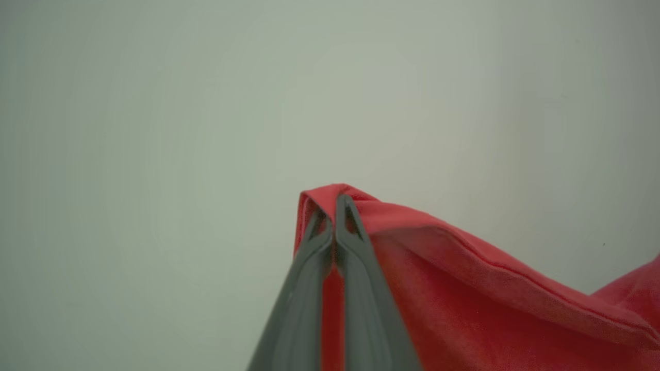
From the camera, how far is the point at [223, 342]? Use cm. 32.3cm
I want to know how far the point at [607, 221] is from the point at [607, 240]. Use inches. 1.4in
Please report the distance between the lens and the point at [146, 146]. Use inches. 15.9in
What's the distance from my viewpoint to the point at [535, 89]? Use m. 0.565m
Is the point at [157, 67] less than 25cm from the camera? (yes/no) no
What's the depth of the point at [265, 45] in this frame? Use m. 0.473m
